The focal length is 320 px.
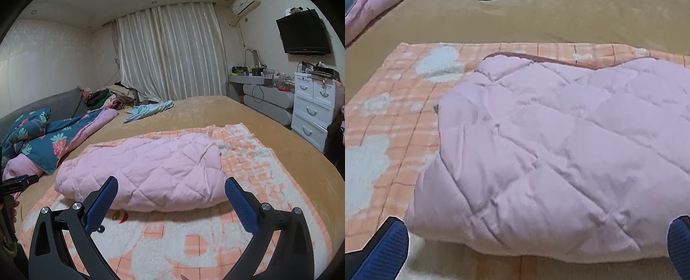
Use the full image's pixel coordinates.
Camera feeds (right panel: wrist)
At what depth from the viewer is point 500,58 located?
1.411 feet

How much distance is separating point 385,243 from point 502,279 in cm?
20.1

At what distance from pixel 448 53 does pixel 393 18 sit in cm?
37.0

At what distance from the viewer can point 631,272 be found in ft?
0.90

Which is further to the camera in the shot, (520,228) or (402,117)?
(402,117)

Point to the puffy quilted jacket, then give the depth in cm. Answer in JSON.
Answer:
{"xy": [618, 151], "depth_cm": 26.3}

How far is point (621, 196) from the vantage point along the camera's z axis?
23.9 cm

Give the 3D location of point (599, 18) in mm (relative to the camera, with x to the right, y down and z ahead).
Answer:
(229, -344, 837)

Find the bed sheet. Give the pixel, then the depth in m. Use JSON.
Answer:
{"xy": [613, 11], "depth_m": 0.905}

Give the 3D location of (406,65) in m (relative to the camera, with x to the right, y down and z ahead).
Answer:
(-0.218, -0.145, 0.591)

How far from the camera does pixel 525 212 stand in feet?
0.77

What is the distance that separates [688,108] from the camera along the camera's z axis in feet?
1.03

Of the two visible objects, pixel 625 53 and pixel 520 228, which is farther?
pixel 625 53

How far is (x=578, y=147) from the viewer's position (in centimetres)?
27.1

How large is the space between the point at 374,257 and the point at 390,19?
0.90m

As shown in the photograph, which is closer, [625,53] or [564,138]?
[564,138]

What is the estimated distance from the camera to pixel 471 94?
334mm

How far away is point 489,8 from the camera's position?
2.906 ft

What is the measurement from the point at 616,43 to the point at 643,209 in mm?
560
